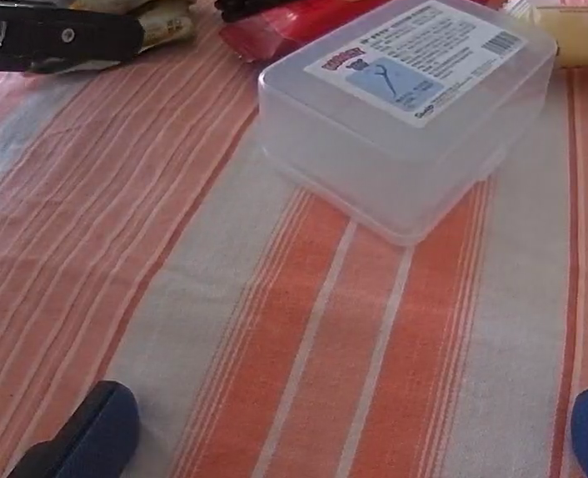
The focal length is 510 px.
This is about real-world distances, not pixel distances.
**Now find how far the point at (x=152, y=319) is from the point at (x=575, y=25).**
Roughly 17 cm in a straight line.

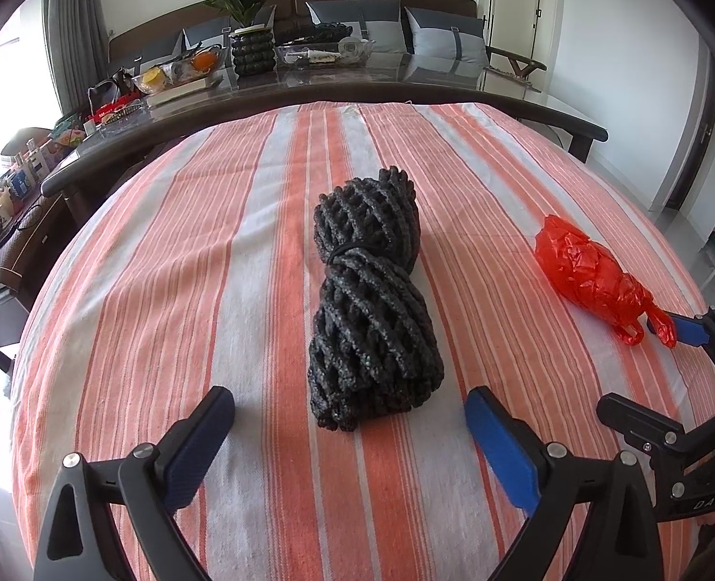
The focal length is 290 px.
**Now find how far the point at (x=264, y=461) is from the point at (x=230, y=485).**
Roughly 2 cm in a straight line.

